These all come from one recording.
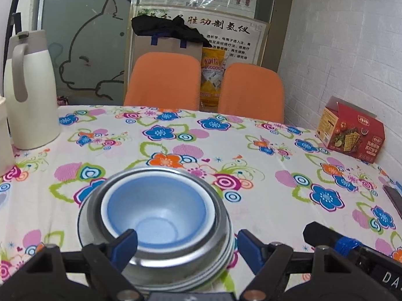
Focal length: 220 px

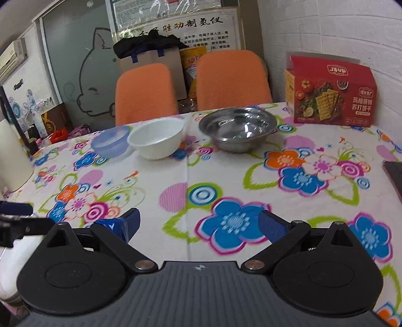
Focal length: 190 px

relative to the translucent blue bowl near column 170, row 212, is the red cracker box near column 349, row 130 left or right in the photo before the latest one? right
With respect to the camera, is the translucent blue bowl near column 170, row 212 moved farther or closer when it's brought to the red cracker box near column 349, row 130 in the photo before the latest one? farther
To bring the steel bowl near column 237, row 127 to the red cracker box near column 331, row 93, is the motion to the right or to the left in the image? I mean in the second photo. right
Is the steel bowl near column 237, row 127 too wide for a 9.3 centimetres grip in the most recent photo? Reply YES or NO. YES.
